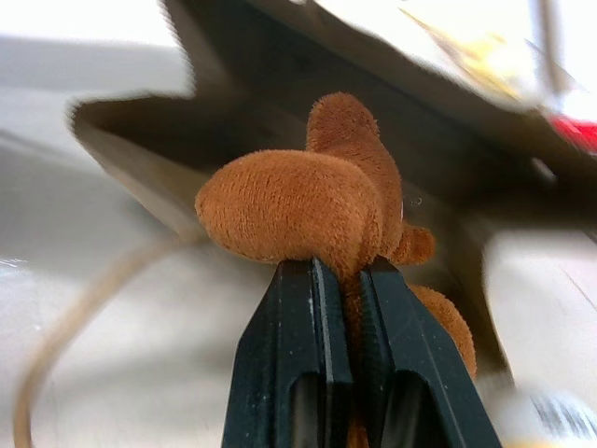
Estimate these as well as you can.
The distance from the camera to the brown furry plush toy located at (x=308, y=204) is 3.3 inches.
In this image, the depth of the spot at (x=335, y=140) is roughly 4.7 inches.
Comparing how far the spot at (x=104, y=247) and the spot at (x=308, y=253) are from the camera, the nearer is the spot at (x=308, y=253).
